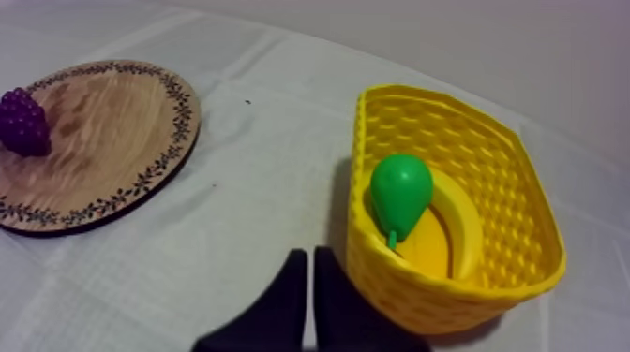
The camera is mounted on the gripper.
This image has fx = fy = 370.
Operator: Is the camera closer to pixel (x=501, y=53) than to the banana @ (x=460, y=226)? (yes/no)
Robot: no
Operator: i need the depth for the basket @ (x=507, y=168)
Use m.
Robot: Its depth is about 0.343 meters.
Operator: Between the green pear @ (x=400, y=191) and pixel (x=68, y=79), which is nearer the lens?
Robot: The closer one is the green pear @ (x=400, y=191).
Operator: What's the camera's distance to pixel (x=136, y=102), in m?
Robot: Around 0.406 meters.
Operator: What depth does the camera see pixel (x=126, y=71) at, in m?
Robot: About 0.443 meters from the camera.
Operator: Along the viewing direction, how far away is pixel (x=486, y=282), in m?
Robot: Around 0.310 meters.
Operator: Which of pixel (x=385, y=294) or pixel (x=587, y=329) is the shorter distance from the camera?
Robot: Pixel (x=385, y=294), I think.
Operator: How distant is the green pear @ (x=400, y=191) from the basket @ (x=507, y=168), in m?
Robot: Looks like 0.128 meters.
